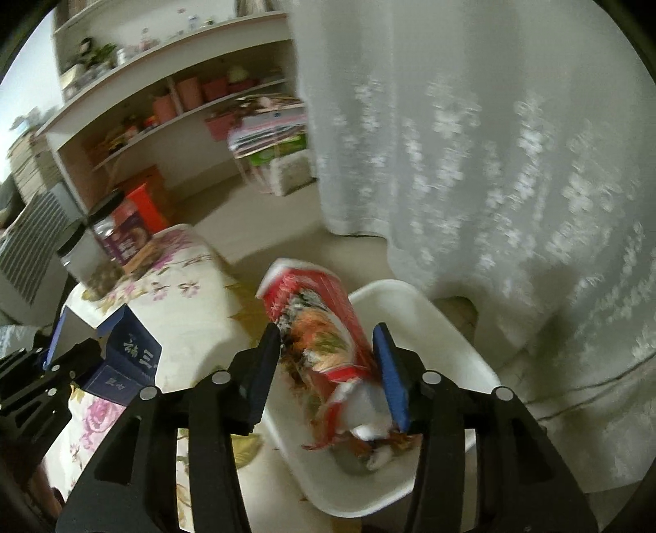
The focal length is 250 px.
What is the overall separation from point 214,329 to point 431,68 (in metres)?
0.453

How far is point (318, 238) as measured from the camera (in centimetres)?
78.7

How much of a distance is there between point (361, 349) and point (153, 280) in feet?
1.447

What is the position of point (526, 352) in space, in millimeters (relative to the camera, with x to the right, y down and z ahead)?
(430, 184, 399)

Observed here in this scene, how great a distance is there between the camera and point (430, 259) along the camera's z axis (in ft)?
1.503

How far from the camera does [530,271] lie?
25.1 centimetres

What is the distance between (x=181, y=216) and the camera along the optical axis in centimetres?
105.9

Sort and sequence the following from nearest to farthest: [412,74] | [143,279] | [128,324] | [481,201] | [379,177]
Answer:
[128,324] < [412,74] < [481,201] < [143,279] < [379,177]

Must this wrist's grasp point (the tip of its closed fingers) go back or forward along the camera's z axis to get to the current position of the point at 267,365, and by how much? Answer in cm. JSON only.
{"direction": "back", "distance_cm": 3.9}

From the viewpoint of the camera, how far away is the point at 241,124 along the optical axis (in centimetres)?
82.7

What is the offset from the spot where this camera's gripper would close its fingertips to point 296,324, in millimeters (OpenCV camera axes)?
(-16, -10, -14)

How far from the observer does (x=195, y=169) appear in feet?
3.669

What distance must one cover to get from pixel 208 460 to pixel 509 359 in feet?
1.637

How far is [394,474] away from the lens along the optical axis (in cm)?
31.5

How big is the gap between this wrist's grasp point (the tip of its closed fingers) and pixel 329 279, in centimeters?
3.4

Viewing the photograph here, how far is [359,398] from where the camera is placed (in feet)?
0.308

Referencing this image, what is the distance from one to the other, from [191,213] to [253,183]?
335 millimetres

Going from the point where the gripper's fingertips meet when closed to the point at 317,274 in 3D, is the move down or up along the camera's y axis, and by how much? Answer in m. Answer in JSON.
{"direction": "up", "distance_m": 0.033}

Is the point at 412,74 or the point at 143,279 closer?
the point at 412,74

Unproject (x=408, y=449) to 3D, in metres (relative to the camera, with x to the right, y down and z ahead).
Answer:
(0.141, 0.321, 0.344)

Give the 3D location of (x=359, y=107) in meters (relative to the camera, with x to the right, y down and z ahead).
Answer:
(0.067, -0.342, 0.458)

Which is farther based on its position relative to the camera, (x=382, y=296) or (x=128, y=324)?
(x=382, y=296)

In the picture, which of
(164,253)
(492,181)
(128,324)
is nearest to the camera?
(128,324)

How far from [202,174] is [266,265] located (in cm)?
79.0

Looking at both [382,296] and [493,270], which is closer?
[382,296]

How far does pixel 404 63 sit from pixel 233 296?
441 mm

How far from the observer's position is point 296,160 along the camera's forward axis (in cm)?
91.6
